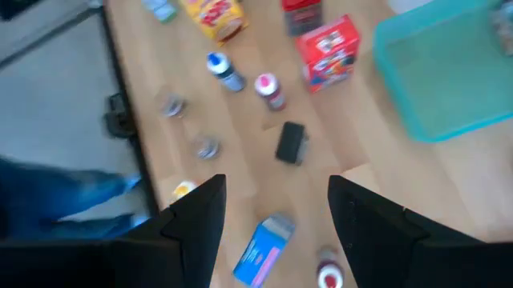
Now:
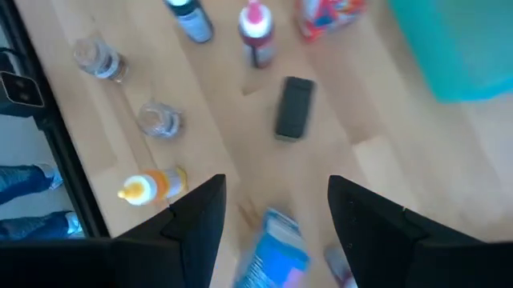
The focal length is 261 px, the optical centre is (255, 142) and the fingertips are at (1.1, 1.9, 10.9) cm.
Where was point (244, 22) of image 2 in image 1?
[258, 86]
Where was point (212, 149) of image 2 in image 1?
[238, 168]
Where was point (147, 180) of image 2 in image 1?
[191, 186]
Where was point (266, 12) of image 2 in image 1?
[272, 79]
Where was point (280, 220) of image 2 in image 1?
[276, 219]
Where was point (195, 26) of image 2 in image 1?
[231, 82]
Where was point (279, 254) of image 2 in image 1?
[267, 238]
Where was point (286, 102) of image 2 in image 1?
[284, 139]
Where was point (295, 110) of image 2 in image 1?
[289, 145]
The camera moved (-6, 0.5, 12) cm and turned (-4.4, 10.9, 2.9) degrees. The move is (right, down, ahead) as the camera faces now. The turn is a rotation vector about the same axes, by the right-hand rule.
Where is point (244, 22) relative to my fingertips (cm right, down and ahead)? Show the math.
Match in image 1: (258, 86)
Lens distortion: small
With the camera's turn undone = (258, 86) rotated by (4.4, -10.9, -2.9) degrees = (204, 65)
Disparity in y = 65 − 22 = 43 px
Pixels from centre = 65 − 142 = -77 px
Depth = (focal length × move down − pixels from centre × move ahead) ÷ disparity = (261 × 0.5 − (-77) × 12) ÷ 43 = (130.5 − (-924)) ÷ 43 = 1054.5 ÷ 43 = 24.5 cm
Right of the camera = (x − centre x) × depth ÷ focal length = (244 − 255) × 24.5 ÷ 261 = -1.0 cm
Down from the camera = (y − centre y) × depth ÷ focal length = (22 − 142) × 24.5 ÷ 261 = -11.3 cm
Offset = (right, down, depth) − fingertips = (-1.0, -11.3, 24.5) − (1.1, 1.9, 10.9) = (-2.1, -13.2, 13.6) cm
If I closed now, would that point be between the fingertips? no
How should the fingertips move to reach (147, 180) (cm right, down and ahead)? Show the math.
Match in image 1: (191, 186)
Lens distortion: small
With the camera's turn undone = (191, 186) rotated by (4.4, -10.9, -2.9) degrees = (138, 172)
Disparity in x = 138 − 147 = -9 px, too small to triangulate
Depth ≈ 24.2 cm
Right of the camera = (x − centre x) × depth ÷ focal length = (147 − 255) × 24.2 ÷ 261 = -10.0 cm
Down from the camera = (y − centre y) × depth ÷ focal length = (180 − 142) × 24.2 ÷ 261 = 3.5 cm
Offset = (right, down, depth) − fingertips = (-10.0, 3.5, 24.2) − (1.1, 1.9, 10.9) = (-11.1, 1.6, 13.3) cm
If I closed now, would that point be between the fingertips? no
